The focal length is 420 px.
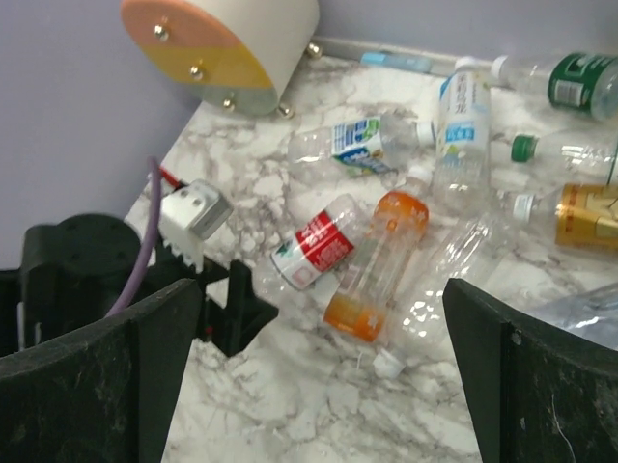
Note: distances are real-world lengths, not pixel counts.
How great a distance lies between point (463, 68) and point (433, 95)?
7.0cm

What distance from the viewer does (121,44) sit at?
0.728 m

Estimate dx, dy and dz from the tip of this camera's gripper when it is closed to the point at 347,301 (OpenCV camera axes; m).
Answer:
(0.039, 0.058, 0.312)

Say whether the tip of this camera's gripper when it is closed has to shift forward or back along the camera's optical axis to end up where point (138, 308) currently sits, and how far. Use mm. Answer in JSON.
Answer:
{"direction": "back", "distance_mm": 33}

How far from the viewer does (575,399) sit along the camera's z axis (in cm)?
6.6

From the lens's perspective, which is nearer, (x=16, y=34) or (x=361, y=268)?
(x=361, y=268)

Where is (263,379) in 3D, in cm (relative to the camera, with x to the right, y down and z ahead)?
(-5.8, 19.1, 54.1)

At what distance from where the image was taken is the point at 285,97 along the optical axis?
72.4 cm

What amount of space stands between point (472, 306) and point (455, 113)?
1.399ft

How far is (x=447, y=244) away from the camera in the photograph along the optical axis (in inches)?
19.29

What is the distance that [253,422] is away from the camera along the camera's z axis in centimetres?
52.5

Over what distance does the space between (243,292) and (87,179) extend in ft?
1.735

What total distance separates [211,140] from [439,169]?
0.444 metres

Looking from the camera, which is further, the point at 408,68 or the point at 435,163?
the point at 408,68

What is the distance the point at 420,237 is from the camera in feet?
1.616

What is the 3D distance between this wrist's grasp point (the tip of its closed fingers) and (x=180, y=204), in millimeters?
248

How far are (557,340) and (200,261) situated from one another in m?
0.325

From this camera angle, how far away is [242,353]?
570mm

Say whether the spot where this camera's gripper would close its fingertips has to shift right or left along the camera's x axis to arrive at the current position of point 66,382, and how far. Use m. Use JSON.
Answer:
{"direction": "left", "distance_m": 0.048}

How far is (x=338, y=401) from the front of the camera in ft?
1.592

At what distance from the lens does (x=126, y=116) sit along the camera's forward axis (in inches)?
30.59

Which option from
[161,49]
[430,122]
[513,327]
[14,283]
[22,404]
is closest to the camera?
[22,404]

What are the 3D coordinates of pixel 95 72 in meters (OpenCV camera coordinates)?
(-0.353, -0.263, 0.716)

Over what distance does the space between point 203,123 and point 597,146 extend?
63.9 cm

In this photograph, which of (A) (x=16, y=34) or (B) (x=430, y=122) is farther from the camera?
(A) (x=16, y=34)

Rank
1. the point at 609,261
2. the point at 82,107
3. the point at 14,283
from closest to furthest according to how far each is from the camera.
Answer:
the point at 14,283 → the point at 609,261 → the point at 82,107

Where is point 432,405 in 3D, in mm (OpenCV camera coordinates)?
(132, 187, 437)
